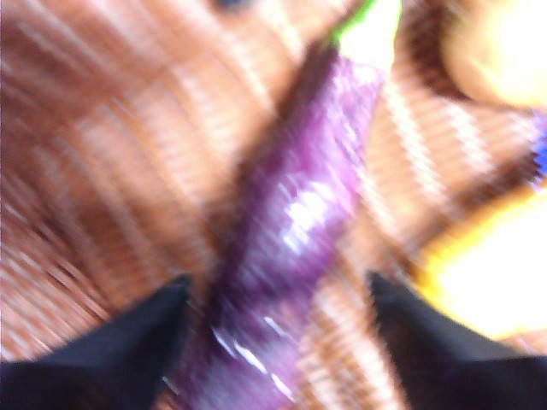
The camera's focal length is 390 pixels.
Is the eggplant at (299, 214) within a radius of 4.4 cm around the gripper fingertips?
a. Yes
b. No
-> a
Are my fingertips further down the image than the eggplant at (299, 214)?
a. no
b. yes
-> b
